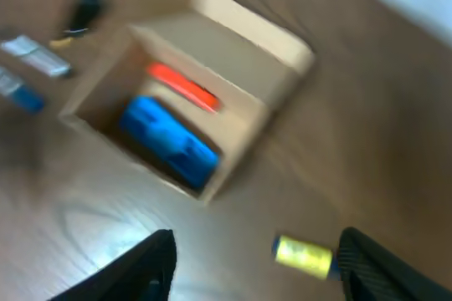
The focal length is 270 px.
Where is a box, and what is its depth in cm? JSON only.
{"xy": [243, 58], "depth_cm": 37.3}
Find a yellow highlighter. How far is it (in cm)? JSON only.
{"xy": [301, 255], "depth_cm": 37.5}
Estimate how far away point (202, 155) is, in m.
0.391
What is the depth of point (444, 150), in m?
0.425
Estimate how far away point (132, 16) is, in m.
0.436
